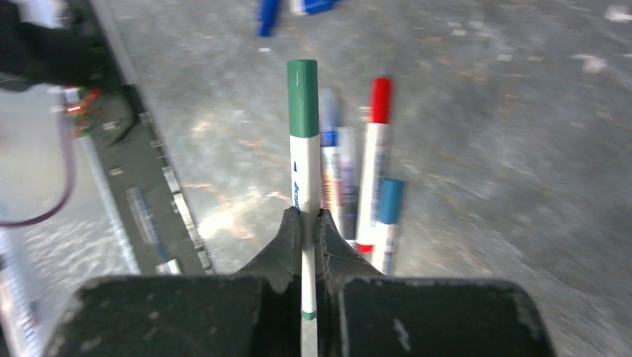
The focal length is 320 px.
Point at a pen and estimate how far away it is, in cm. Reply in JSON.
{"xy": [301, 67], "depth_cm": 12.4}
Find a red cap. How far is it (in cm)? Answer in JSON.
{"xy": [380, 96], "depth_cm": 21.9}
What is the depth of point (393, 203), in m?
0.221
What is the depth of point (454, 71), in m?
0.202
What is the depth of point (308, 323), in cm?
8.8
